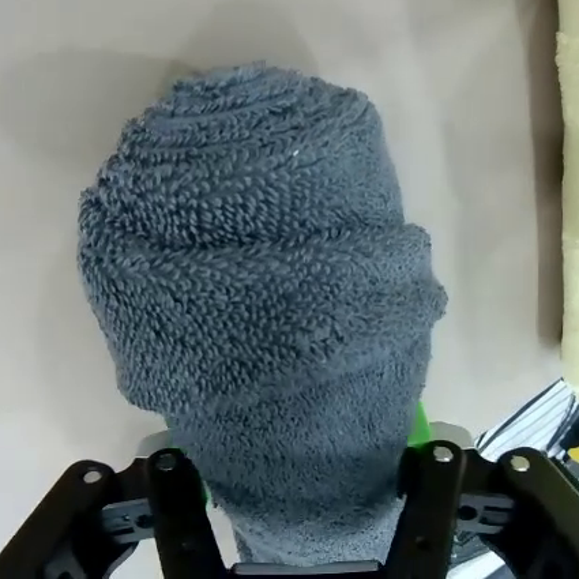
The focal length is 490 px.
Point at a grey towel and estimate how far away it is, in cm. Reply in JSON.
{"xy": [256, 279], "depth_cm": 8.2}
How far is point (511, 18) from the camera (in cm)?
14.8
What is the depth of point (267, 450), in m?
0.10
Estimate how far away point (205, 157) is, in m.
0.08
